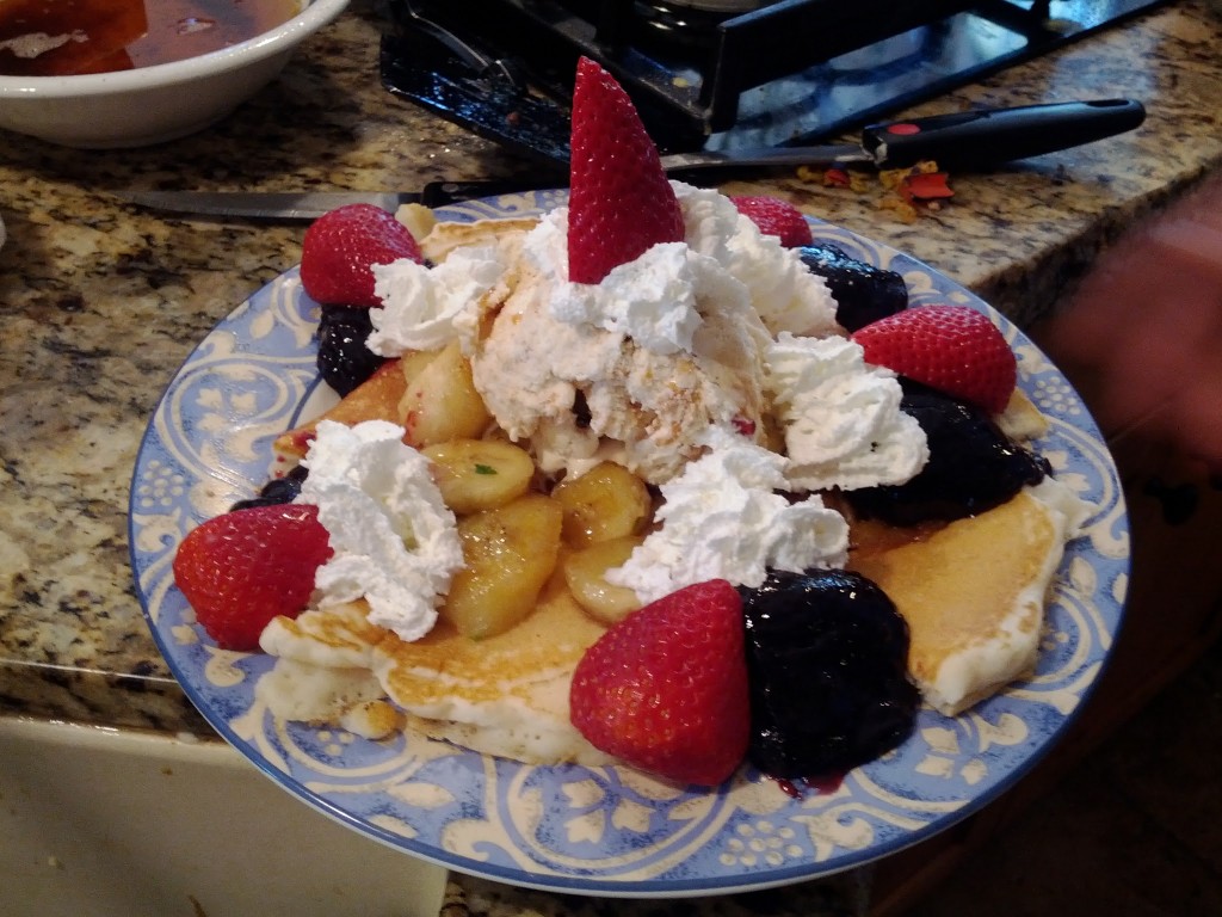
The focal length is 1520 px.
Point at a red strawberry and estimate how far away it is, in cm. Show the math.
Location: (612, 183)
Opposite edges: (598, 65), (619, 263)
Apparent span = sqrt((619 - 598)^2 + (263 - 65)^2) = 199 px
Physical span: about 5.3 cm
Depth = focal length * physical span / apparent span = 1520 * 5.3 / 199 = 40.5 cm
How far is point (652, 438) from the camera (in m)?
0.418
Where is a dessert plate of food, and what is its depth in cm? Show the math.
Location: (622, 535)
Opposite edges: (131, 498), (1121, 578)
Apparent span = sqrt((1121 - 131)^2 + (578 - 498)^2) = 993 px
Physical span: about 26.5 cm
Depth = focal length * physical span / apparent span = 1520 * 26.5 / 993 = 40.6 cm
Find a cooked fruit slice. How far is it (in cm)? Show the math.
Location: (504, 565)
Opposite edges: (463, 634), (543, 496)
Apparent span = sqrt((543 - 463)^2 + (634 - 496)^2) = 160 px
Physical span: about 4.3 cm
Depth = focal length * physical span / apparent span = 1520 * 4.3 / 160 = 40.9 cm
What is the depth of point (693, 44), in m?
0.605
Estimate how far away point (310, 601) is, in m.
0.403
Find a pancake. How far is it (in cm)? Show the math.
Location: (547, 647)
Opposite edges: (265, 641), (1054, 573)
Apparent span = sqrt((1054 - 265)^2 + (641 - 573)^2) = 792 px
Physical span: about 20.4 cm
Depth = focal length * physical span / apparent span = 1520 * 20.4 / 792 = 39.2 cm
